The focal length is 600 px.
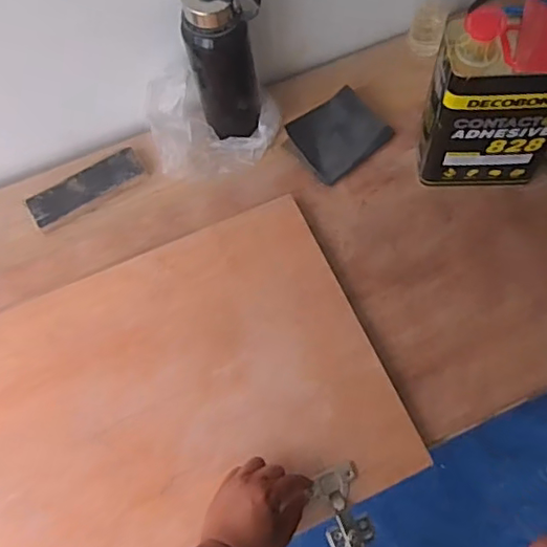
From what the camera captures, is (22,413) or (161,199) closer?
(22,413)

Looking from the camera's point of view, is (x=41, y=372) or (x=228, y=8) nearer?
(x=228, y=8)

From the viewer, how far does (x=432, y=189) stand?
0.869 metres

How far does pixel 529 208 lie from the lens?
837 mm

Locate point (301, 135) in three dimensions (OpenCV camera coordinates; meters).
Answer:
(0.042, -0.208, 0.897)

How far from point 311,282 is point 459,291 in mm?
200

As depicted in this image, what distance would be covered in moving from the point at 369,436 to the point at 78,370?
0.377 metres

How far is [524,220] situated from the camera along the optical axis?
0.832m

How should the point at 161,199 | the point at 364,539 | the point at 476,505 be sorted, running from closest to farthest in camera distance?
the point at 364,539 → the point at 161,199 → the point at 476,505

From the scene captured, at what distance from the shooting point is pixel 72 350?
0.802 m

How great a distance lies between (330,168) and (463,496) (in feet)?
2.651

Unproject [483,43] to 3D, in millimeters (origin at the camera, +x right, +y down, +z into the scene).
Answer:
(231, -254, 644)

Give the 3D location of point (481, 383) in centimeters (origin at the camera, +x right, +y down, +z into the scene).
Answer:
(26.0, 13.6, 74.8)

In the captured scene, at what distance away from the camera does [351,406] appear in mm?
741

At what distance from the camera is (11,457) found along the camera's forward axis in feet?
2.484

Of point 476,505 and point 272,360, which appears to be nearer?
point 272,360

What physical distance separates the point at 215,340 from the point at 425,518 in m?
0.777

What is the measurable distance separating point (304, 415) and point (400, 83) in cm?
57.0

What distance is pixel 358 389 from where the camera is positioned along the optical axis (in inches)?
29.48

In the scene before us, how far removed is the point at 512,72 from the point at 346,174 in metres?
0.290

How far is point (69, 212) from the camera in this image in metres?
0.894

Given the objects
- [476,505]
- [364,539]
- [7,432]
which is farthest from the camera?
[476,505]

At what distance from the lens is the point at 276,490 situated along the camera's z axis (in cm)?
64.4
